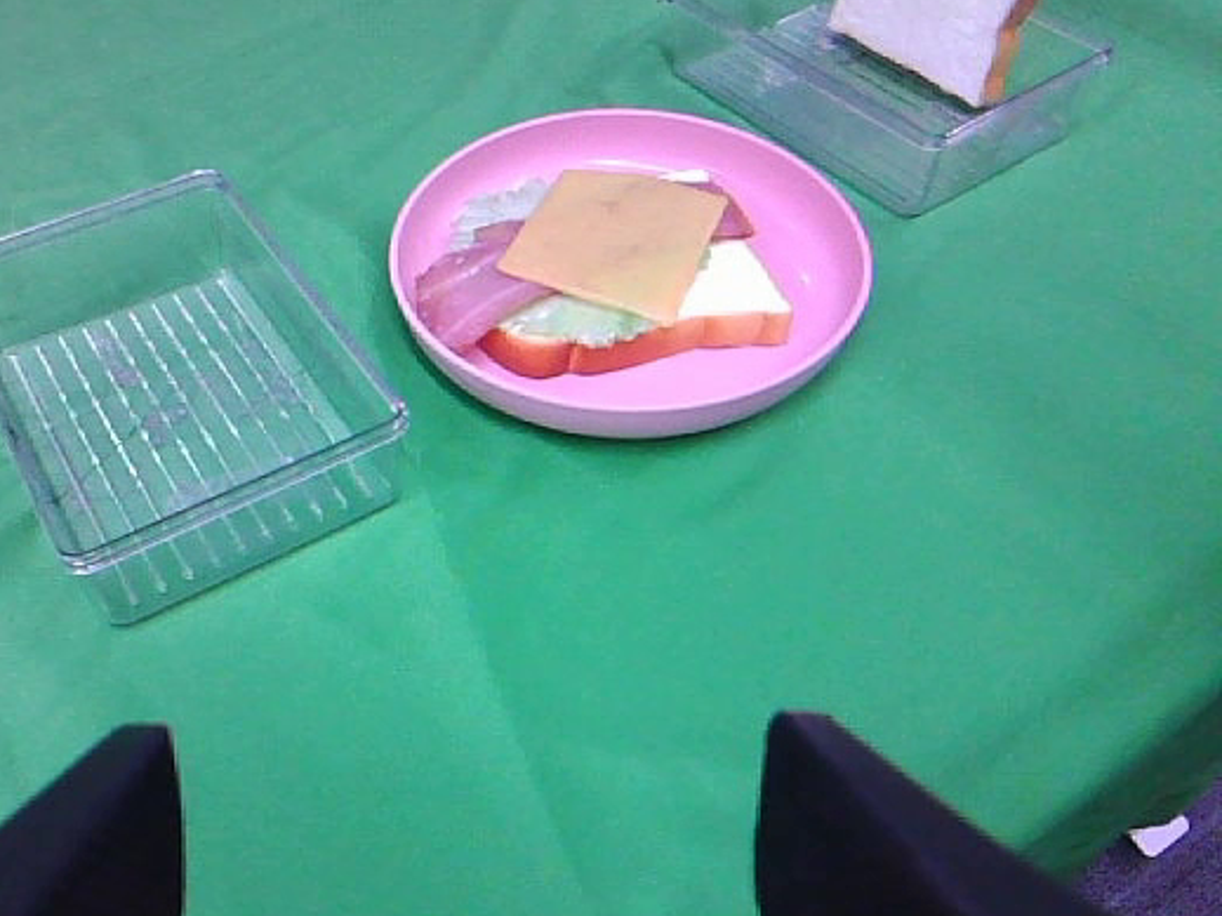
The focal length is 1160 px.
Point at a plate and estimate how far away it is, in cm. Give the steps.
Location: (811, 241)
Edges: (392, 273), (869, 273)
Apparent span = 869 - 392 = 477 px
True span ~ 20.7 cm
Depth = focal length * true span / apparent span = 1160 * 20.7 / 477 = 50.3 cm
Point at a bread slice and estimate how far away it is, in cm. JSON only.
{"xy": [952, 29], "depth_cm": 61.5}
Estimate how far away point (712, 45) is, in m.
0.632
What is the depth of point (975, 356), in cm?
50.7
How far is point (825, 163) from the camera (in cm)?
59.7
